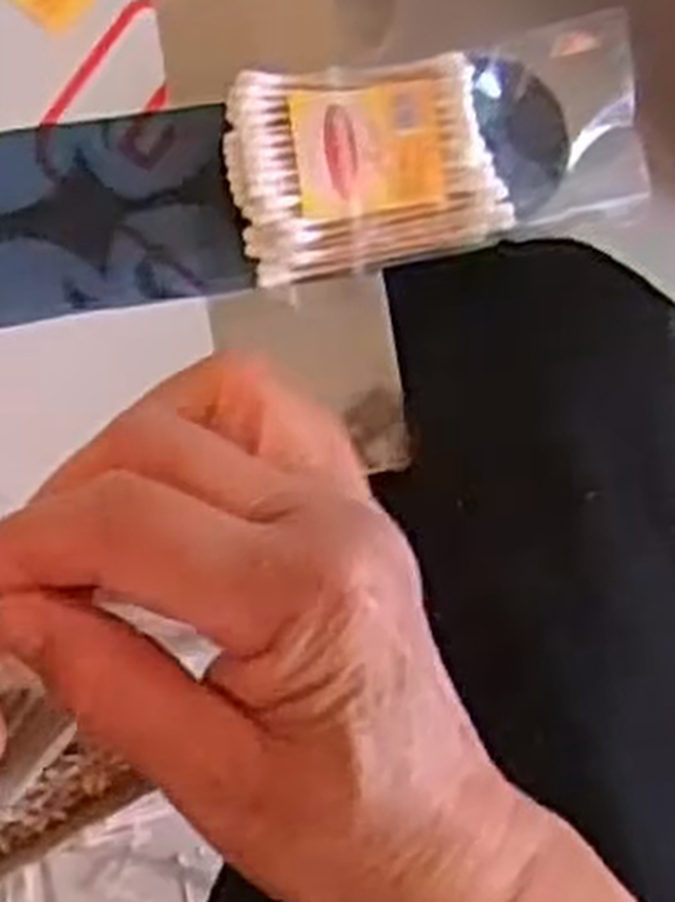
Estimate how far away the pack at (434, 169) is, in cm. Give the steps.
Opposite edges: (226, 182), (636, 115)
Actual span ~ 13.0 cm
Apparent span = sqrt((636 - 226)**2 + (182 - 115)**2) = 415 px
Focal length ~ 1360 px
Distance = focal length * actual span / apparent span = 1360 * 13.0 / 415 = 42.6 cm
